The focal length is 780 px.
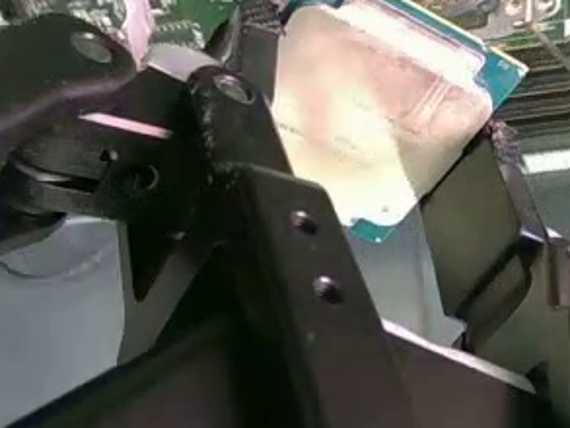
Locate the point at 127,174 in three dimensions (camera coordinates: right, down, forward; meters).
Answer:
(-0.021, -0.005, 0.104)

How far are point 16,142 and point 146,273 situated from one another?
2.9 cm

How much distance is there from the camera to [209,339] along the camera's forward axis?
0.08 metres

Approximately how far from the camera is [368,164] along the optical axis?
15.1 cm

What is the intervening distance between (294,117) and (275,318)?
76 millimetres

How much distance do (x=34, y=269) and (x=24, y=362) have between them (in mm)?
50

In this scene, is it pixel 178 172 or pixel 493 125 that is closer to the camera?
pixel 178 172

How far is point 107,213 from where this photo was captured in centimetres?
10.5

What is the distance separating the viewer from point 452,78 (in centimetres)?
13.7

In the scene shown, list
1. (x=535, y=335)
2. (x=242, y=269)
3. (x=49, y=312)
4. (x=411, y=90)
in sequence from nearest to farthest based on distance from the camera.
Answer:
(x=242, y=269)
(x=535, y=335)
(x=411, y=90)
(x=49, y=312)

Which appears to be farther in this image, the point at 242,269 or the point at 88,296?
the point at 88,296

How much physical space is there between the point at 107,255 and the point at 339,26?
0.648ft

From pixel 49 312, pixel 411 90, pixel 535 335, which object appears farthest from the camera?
pixel 49 312

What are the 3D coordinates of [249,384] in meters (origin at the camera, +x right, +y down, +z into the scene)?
(-0.003, 0.016, 0.074)

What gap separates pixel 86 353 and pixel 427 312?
0.11 m

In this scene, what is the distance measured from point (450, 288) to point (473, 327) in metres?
0.01

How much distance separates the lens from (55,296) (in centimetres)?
29.4

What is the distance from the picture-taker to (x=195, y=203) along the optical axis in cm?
9.9

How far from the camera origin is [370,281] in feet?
0.88

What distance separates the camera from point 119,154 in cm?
10.1

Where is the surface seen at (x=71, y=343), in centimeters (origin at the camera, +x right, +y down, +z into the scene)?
(-7.3, 4.4, 27.2)

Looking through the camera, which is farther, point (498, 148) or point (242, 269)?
point (498, 148)

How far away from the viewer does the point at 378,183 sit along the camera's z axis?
0.15 m
